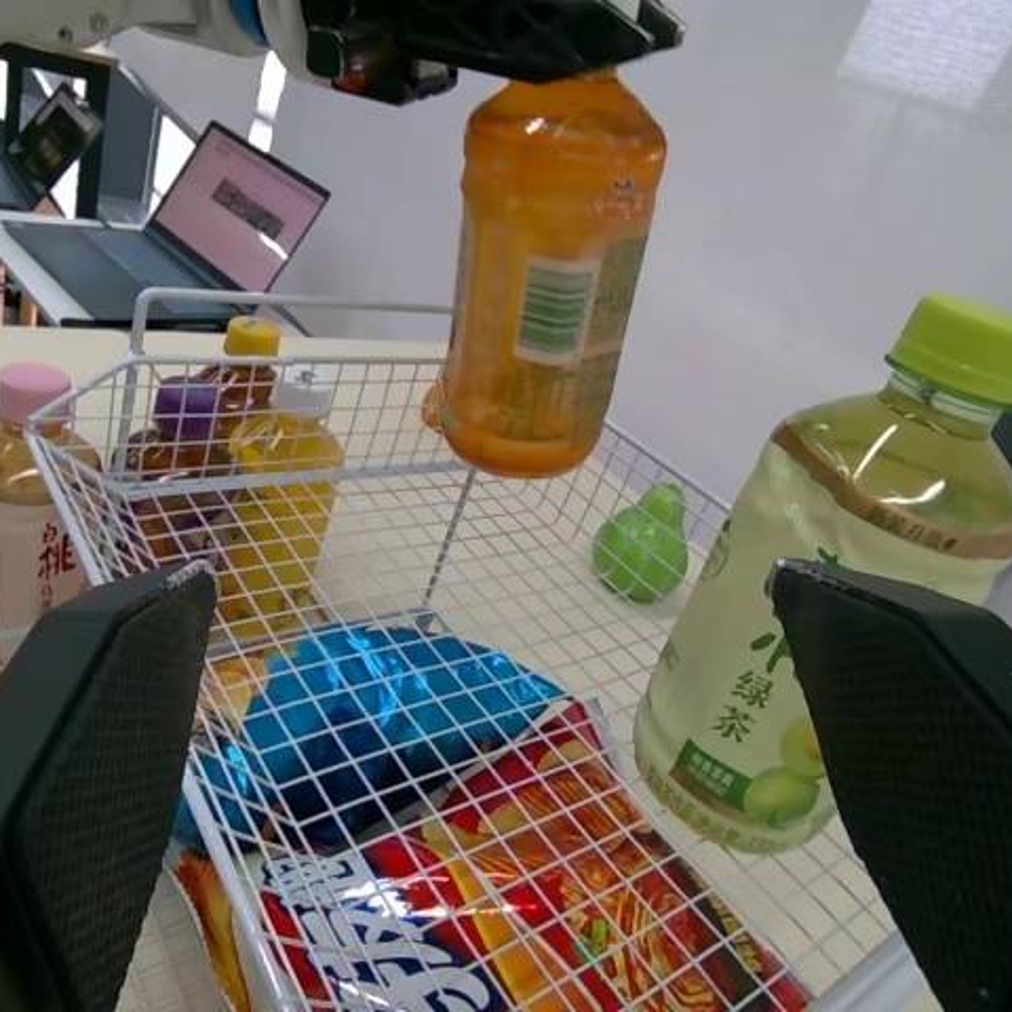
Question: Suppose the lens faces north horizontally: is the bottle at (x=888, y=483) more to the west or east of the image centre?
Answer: east

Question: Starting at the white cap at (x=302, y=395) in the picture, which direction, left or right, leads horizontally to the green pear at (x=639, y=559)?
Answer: right

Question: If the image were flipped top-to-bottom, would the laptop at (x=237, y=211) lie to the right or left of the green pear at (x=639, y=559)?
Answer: left

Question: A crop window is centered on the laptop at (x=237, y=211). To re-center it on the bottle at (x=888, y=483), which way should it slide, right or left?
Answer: right

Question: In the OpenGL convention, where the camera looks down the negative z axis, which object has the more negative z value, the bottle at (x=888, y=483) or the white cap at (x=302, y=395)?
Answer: the white cap

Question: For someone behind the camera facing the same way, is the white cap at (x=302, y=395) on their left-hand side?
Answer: yes

